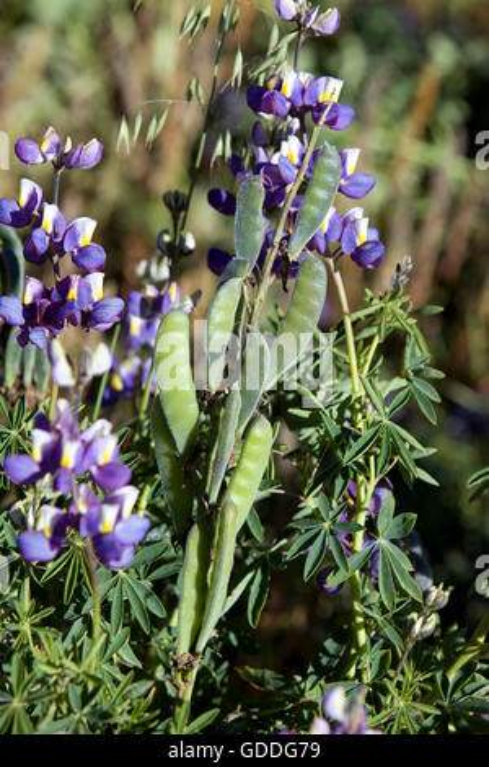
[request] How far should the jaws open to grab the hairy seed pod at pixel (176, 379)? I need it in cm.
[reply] 1.6 centimetres
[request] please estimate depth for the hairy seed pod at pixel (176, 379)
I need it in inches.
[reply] 24.4 inches
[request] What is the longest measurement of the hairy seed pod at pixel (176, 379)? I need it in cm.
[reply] 6.4 centimetres
